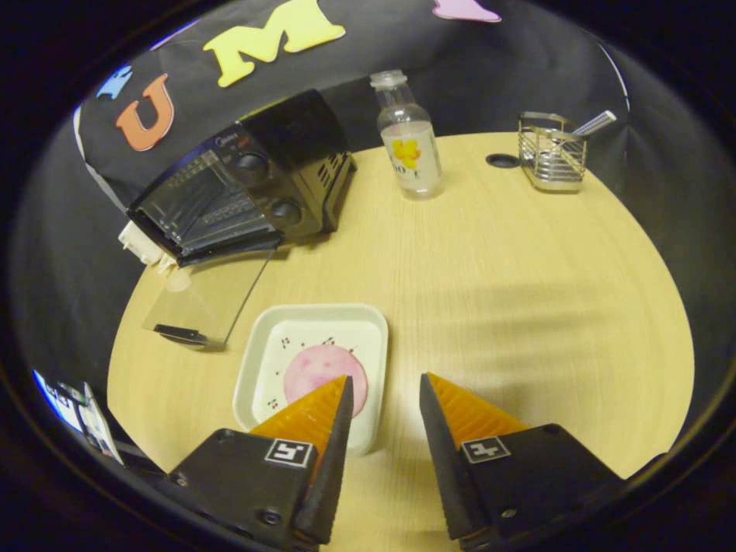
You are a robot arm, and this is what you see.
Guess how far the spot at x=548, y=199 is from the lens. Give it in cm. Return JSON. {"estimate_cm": 23.1}
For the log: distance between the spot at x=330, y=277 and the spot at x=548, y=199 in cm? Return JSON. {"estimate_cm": 28.3}
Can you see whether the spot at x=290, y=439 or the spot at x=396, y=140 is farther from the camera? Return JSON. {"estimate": "spot at x=396, y=140"}
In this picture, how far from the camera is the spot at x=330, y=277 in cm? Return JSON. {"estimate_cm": 27.2}
